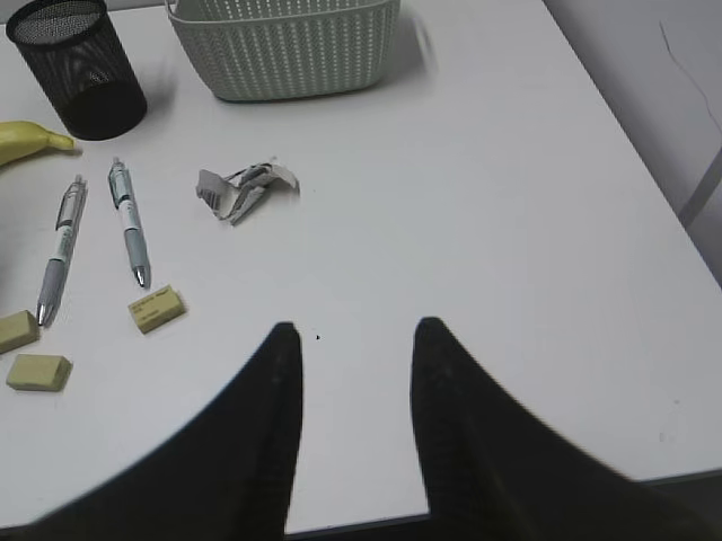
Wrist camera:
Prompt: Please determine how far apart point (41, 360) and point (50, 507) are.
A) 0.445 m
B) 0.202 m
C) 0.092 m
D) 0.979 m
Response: C

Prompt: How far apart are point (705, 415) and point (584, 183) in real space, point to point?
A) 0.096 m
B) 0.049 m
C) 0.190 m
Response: C

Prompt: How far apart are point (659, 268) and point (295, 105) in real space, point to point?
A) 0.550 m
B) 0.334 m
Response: B

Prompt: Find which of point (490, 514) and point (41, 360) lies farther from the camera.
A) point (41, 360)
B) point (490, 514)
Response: A

